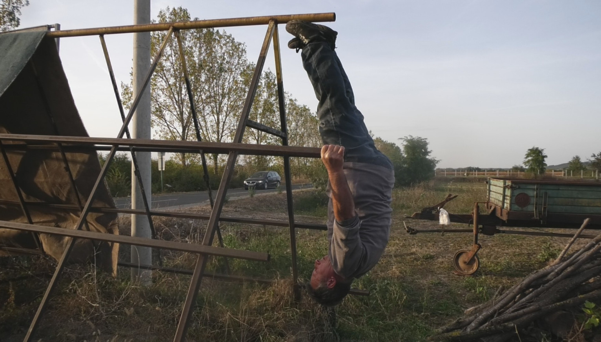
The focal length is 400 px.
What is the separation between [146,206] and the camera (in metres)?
4.06

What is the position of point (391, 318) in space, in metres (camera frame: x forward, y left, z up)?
(4.70, -1.06, -1.72)

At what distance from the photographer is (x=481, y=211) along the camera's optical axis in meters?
13.4

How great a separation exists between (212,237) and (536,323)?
134 inches

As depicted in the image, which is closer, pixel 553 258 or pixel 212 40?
pixel 553 258

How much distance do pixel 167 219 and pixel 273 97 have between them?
8013 millimetres

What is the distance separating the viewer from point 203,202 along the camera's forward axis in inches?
551

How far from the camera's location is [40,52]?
3701 millimetres

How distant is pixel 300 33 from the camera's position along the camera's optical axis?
2.67 meters

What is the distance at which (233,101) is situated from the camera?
1437 centimetres

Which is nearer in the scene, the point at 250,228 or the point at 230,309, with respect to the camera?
the point at 230,309

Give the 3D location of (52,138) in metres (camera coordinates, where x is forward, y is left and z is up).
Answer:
(2.90, 1.79, 0.23)

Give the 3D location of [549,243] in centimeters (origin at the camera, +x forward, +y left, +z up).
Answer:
(841, -522, -152)

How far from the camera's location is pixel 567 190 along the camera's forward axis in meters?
6.41

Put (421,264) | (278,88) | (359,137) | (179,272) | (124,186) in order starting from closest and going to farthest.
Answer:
1. (359,137)
2. (278,88)
3. (179,272)
4. (421,264)
5. (124,186)

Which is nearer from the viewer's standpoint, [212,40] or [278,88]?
[278,88]

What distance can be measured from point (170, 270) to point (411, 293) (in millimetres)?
3365

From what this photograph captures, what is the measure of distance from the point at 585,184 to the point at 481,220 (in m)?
1.61

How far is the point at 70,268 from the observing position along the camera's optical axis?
165 inches

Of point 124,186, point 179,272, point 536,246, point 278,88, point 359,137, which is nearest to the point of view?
point 359,137

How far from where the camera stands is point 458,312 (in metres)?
5.05

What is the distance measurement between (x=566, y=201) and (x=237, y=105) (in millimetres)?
10637

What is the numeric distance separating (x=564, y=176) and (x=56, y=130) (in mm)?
29467
